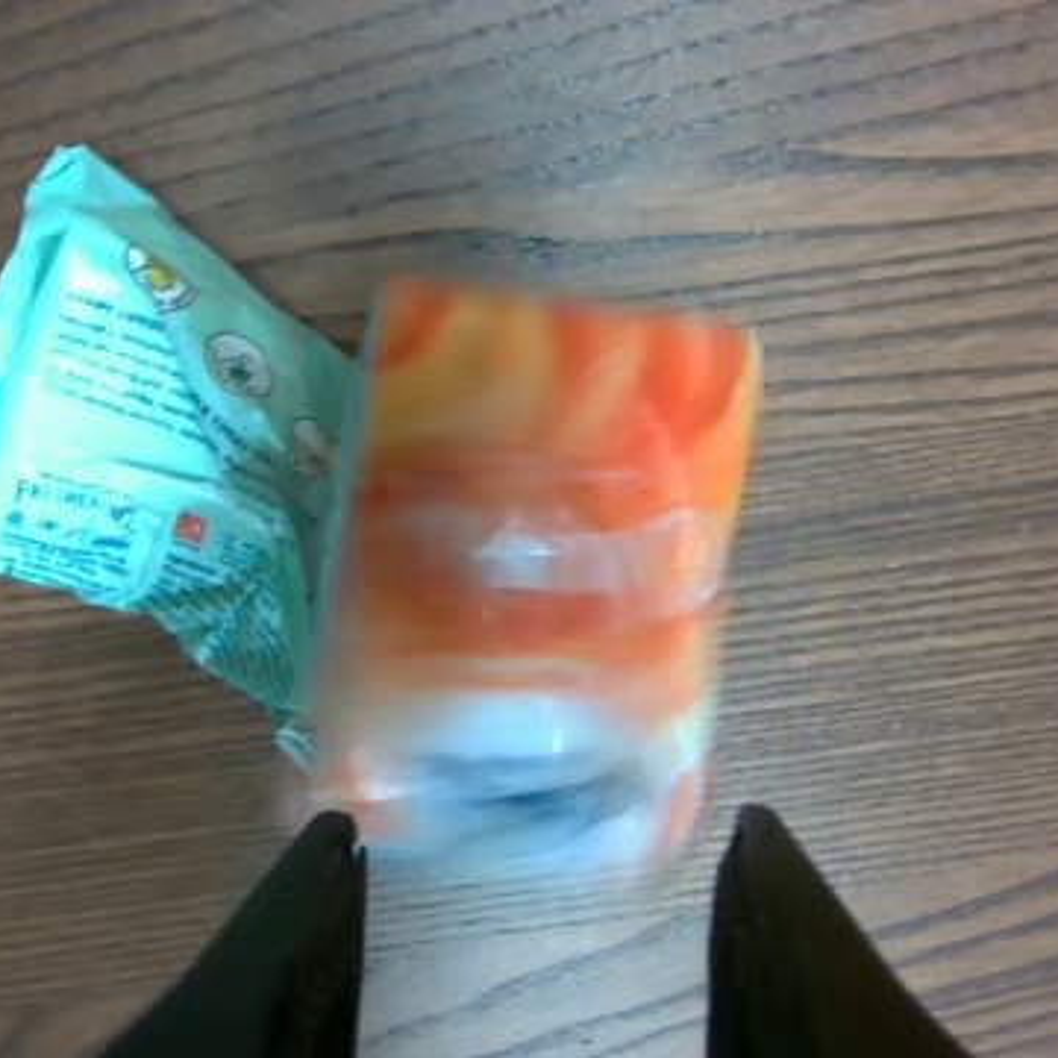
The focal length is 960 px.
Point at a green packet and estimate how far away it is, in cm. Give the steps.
Pixel: (133, 489)
Edge pixels: (97, 603), (261, 298)
Apparent span = √((261 − 97)² + (603 − 298)²) = 346 px
Real span ≈ 6.4 cm
Distance = focal length × real span ÷ apparent span = 960 × 6.4 ÷ 346 = 17.8 cm
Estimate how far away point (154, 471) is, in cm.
16.7
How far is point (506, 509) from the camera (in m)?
0.15
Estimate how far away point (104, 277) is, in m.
0.15
